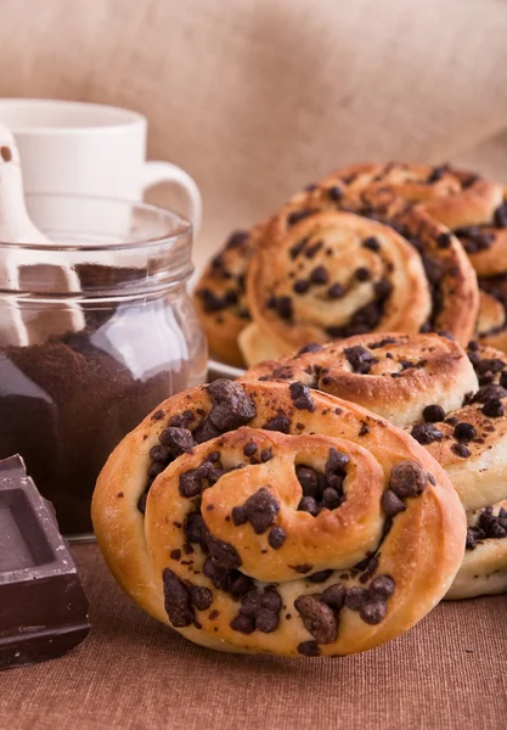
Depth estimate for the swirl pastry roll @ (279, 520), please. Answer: It's 44.7 cm away.
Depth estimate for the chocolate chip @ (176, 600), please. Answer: It's 46.3 cm away.
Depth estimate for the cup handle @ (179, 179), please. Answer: It's 71.2 cm away.
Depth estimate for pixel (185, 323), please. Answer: It's 58.1 cm away.
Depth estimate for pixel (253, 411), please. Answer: It's 47.9 cm away.
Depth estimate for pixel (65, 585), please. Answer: It's 45.8 cm away.
